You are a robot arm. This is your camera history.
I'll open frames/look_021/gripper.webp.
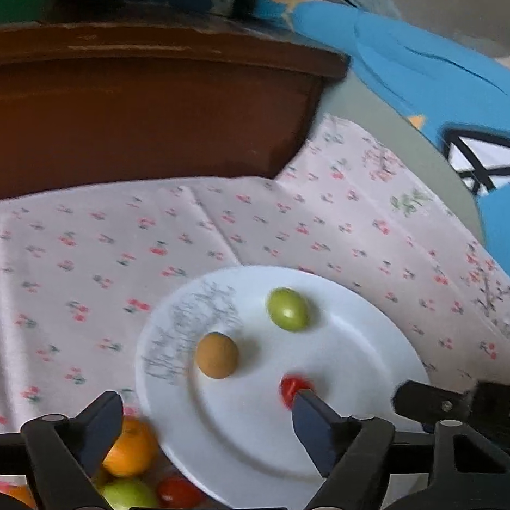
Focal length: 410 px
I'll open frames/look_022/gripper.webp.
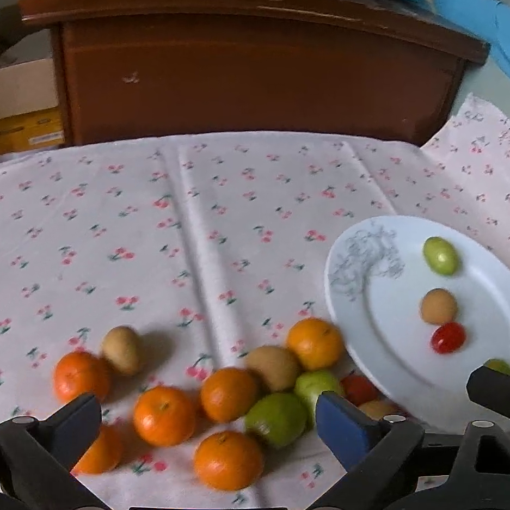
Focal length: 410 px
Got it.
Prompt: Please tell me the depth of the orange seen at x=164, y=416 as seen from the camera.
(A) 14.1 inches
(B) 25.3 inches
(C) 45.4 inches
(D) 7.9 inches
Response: (D)

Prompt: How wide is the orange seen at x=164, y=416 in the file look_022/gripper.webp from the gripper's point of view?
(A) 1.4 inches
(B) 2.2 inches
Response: (A)

